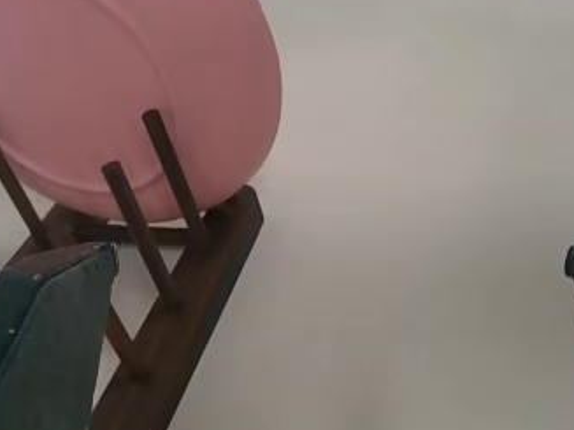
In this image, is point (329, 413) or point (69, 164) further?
point (69, 164)

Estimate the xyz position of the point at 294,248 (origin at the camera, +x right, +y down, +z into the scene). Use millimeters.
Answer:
(3, 17, 336)

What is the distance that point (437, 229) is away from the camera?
322 millimetres

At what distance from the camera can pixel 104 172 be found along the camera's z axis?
0.247 m

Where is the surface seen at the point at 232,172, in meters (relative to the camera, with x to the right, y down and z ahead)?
(-0.024, -0.018, 0.298)

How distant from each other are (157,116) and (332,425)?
0.134 metres

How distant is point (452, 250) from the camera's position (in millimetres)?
310

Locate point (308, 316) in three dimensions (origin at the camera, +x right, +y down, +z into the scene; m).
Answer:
(0.009, 0.044, 0.298)

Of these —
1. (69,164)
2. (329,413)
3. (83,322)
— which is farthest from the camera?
(69,164)

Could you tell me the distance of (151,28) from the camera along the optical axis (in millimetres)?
250

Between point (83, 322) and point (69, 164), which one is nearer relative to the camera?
point (83, 322)

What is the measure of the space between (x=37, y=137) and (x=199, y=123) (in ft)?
0.268

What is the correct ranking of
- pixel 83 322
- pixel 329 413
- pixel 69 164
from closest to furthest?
1. pixel 83 322
2. pixel 329 413
3. pixel 69 164

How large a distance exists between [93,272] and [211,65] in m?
0.175

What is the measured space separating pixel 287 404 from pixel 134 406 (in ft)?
0.187

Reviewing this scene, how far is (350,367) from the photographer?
0.272 m

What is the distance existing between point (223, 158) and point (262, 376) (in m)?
0.091

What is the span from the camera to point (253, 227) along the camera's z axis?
1.121 ft

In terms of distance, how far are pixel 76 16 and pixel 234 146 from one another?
79 millimetres

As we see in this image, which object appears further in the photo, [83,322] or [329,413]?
[329,413]

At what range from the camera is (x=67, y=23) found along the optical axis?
258 millimetres

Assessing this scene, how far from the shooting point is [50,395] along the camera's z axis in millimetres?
75

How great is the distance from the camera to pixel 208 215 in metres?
0.335
